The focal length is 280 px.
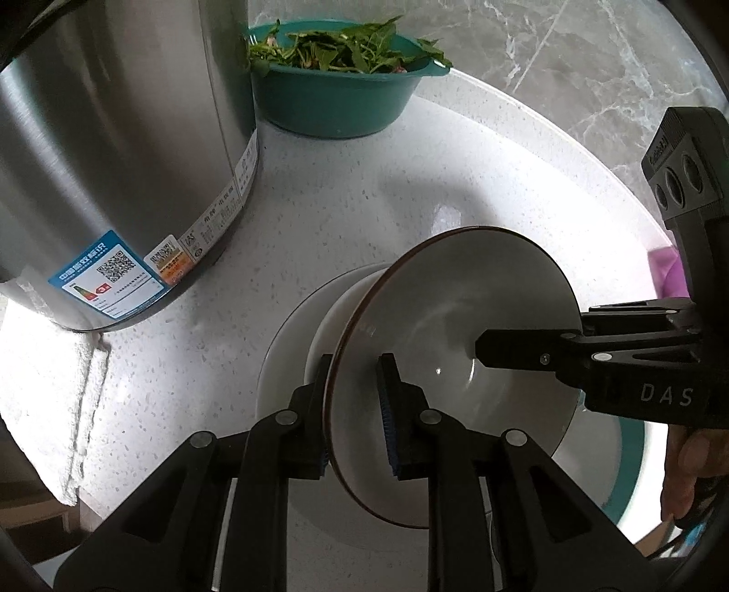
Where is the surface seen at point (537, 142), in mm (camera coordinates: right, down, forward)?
(254, -211, 287)

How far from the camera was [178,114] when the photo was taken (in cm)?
8.5

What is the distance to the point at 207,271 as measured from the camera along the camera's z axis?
20.0 centimetres

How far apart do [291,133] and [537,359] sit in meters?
0.29

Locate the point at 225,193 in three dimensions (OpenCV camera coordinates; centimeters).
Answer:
(-7.8, -5.9, 14.5)

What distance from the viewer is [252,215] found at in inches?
8.62

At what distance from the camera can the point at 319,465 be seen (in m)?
0.06

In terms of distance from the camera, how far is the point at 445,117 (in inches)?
11.66

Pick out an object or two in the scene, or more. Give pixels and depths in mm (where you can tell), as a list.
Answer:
- white towel (59,392)
- white speckled counter (319,191): 233 mm
- white bowl (456,319): 136 mm
- steel rice cooker (114,160)
- white plate (292,333): 124 mm

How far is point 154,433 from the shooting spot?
0.15 metres

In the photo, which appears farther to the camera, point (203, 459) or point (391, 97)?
point (391, 97)

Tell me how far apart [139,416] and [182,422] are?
0.04 m

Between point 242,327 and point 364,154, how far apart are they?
0.20 m

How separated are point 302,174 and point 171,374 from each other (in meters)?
0.20

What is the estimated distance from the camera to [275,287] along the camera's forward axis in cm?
20.3

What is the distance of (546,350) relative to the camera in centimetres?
9.9

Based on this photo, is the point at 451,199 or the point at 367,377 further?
the point at 451,199

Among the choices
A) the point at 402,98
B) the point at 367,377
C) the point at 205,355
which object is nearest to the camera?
the point at 367,377
